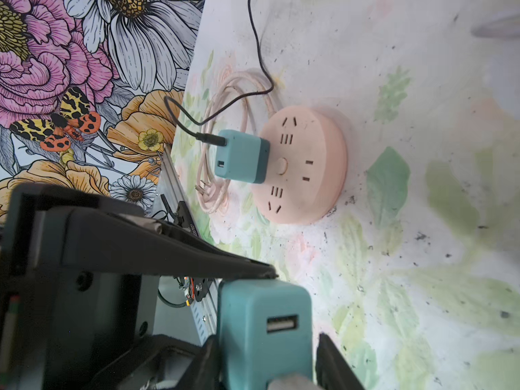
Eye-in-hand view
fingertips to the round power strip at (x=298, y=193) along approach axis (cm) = 12
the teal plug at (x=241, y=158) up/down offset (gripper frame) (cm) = up: 4
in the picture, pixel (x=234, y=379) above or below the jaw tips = below
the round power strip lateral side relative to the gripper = right
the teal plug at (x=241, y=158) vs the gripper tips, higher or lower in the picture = higher
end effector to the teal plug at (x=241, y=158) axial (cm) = 14
